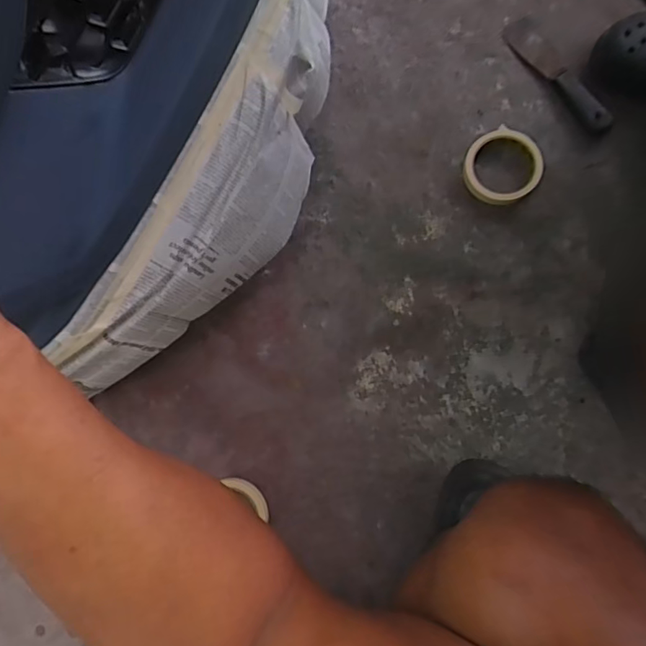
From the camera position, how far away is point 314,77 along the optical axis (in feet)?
1.866

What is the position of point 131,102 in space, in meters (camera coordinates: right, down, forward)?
(-0.169, -0.194, 0.435)

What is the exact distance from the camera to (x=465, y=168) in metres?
0.648

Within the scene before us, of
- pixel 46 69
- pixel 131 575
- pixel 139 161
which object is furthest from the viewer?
pixel 139 161

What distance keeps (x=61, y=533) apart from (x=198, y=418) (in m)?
0.436

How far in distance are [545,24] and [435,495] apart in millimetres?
652

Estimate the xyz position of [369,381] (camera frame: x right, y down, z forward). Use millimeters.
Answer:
(60, 76, 639)

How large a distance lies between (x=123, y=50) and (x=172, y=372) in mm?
381

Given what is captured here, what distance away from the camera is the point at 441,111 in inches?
26.59

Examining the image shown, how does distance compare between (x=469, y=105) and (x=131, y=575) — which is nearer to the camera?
(x=131, y=575)

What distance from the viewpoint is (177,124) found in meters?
0.462

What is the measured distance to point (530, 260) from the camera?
0.645 meters

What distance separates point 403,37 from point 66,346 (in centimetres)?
59.5

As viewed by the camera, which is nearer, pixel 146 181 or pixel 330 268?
pixel 146 181

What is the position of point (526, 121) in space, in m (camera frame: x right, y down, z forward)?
(0.272, -0.269, 0.659)

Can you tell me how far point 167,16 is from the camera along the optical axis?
17.49 inches

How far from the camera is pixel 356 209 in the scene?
0.658 metres

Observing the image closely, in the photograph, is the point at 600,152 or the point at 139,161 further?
the point at 600,152

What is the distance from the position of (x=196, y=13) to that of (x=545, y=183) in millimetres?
461

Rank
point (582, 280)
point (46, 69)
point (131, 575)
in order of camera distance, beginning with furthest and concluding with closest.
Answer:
point (582, 280) > point (46, 69) > point (131, 575)

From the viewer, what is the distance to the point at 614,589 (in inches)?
8.85

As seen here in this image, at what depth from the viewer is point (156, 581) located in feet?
0.771

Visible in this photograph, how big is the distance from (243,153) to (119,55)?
0.134m
